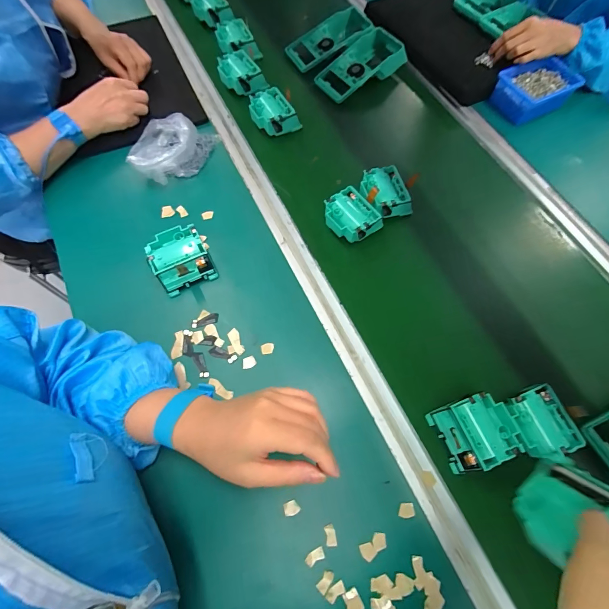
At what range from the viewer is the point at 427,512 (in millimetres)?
363

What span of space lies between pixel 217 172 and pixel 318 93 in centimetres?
29.8

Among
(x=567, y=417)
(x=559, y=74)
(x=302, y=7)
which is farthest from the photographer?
(x=302, y=7)

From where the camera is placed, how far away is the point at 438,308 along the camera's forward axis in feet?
1.796

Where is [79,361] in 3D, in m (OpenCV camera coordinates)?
(-0.230, 0.058, 0.331)

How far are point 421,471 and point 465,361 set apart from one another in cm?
21.8

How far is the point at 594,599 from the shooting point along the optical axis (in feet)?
0.695

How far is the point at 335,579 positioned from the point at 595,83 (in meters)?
0.993

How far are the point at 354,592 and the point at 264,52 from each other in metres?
0.918

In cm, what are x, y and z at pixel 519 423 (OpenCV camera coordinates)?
(25.1, 13.9, 37.8)

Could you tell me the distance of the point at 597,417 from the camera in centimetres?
40.6

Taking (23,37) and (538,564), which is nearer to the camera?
(538,564)

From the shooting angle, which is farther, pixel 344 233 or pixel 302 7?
pixel 302 7

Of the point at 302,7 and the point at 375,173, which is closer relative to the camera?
the point at 375,173

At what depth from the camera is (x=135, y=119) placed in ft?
1.832

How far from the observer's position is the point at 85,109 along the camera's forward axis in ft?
1.703

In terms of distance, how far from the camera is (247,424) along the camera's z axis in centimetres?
26.4

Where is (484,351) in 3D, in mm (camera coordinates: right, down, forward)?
(286, 75, 515)

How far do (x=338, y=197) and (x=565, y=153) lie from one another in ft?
2.014

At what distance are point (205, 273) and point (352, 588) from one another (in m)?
0.406

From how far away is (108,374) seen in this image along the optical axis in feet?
1.057

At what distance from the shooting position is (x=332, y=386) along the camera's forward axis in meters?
0.417

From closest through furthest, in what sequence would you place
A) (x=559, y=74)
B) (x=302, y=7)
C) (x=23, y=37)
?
(x=23, y=37), (x=559, y=74), (x=302, y=7)
